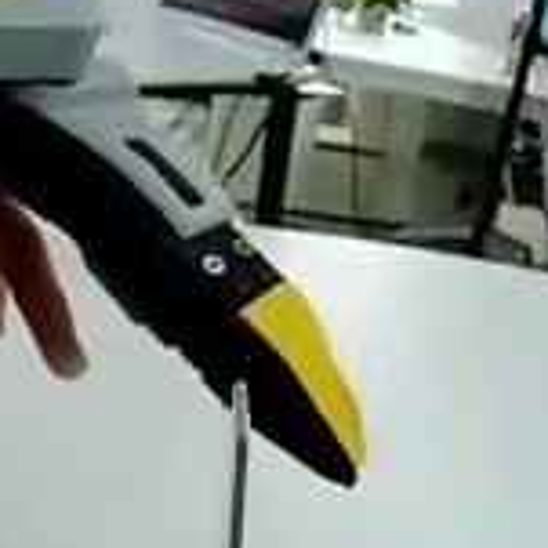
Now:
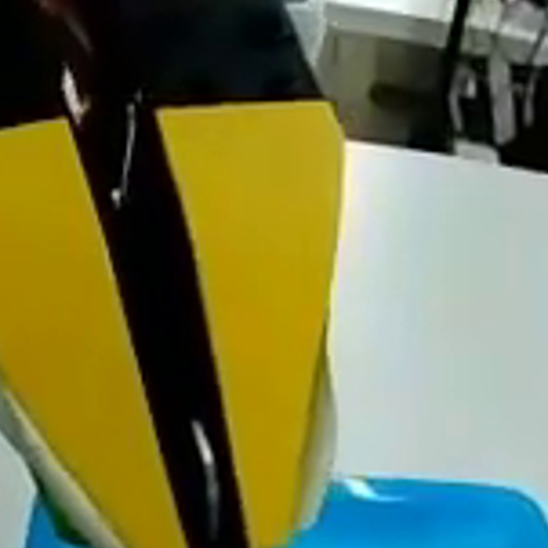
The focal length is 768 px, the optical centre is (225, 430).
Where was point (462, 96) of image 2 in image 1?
[515, 161]
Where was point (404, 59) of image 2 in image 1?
[458, 120]
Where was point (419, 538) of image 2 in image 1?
out of view
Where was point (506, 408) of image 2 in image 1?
out of view
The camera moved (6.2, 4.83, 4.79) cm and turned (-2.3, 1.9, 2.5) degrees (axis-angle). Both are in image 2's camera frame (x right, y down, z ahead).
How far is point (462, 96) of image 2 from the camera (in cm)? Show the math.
Match in image 1: (515, 161)
Lens distortion: too large to triangulate
Estimated depth ≈ 203.1 cm
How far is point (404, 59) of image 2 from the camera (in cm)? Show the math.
Match in image 1: (458, 120)
Lens distortion: too large to triangulate
Estimated depth ≈ 232.5 cm
